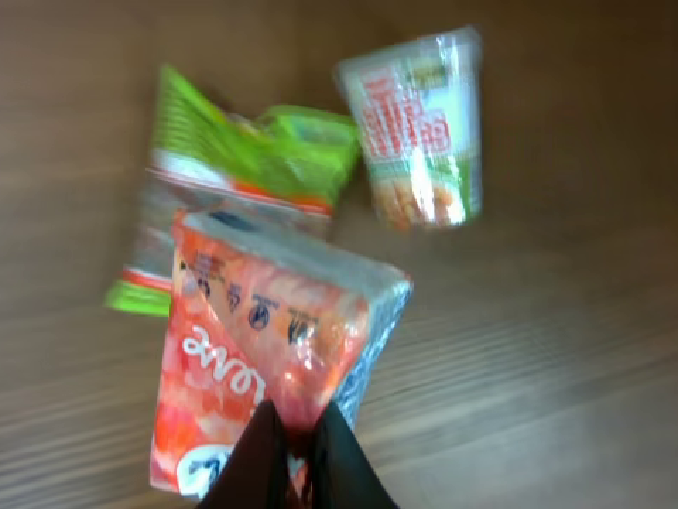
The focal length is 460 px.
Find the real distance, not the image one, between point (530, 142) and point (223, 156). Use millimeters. 267
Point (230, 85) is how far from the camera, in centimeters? 33.1
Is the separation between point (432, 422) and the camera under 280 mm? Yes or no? No
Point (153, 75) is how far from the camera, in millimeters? 313
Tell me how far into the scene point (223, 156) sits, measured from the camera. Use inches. 12.5
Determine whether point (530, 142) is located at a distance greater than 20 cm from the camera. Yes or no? Yes
